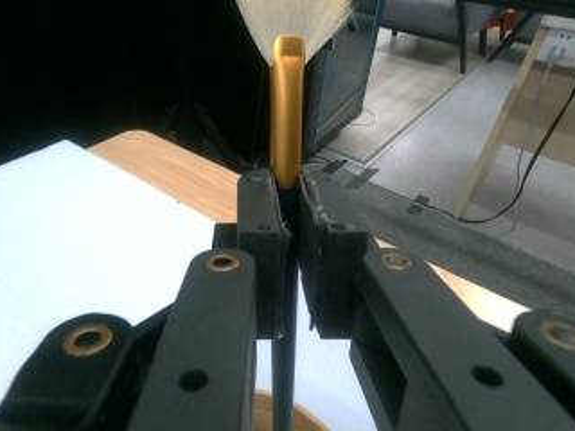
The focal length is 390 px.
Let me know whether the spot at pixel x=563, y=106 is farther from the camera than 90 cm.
Yes.
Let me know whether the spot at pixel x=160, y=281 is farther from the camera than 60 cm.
No.
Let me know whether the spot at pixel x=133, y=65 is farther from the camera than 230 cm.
No.
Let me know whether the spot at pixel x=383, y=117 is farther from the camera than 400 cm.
No.
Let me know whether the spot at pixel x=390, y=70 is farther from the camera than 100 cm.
Yes.
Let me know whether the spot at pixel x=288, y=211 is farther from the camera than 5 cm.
Yes.
